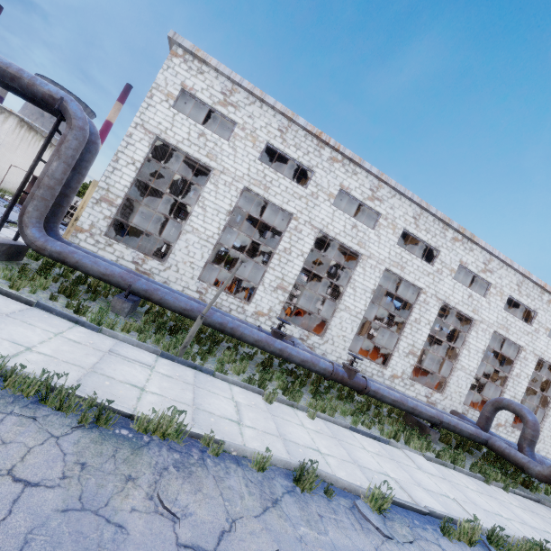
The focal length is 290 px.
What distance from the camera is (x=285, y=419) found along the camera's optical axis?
7.23 meters

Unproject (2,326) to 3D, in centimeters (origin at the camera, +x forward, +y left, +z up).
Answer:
(515, 493, -92)

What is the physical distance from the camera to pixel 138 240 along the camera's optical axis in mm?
24088

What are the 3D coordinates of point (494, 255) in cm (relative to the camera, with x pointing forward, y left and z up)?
(1808, -1367, 127)

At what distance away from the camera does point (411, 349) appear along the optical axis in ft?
56.1

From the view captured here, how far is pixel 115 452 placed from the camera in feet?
11.7

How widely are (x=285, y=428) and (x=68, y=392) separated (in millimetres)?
4539

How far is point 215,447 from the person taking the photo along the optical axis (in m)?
4.45

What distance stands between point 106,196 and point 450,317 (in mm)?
42900

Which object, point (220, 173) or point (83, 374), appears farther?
point (220, 173)

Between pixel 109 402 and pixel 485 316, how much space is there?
2131 centimetres

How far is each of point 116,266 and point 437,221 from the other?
55.6 feet

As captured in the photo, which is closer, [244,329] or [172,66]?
[244,329]

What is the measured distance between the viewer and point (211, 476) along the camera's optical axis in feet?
13.0

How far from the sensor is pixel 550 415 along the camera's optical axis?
20.2m

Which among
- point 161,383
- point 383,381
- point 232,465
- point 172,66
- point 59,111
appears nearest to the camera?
point 232,465

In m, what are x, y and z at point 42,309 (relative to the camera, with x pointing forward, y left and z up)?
(6.65, 5.41, -0.78)

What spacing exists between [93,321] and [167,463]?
4.75 m

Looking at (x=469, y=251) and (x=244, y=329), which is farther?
(x=469, y=251)

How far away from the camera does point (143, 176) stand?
661 inches

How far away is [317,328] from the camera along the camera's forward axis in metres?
18.8

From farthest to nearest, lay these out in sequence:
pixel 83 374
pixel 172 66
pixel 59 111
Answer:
pixel 172 66, pixel 59 111, pixel 83 374

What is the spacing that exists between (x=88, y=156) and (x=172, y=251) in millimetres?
5057
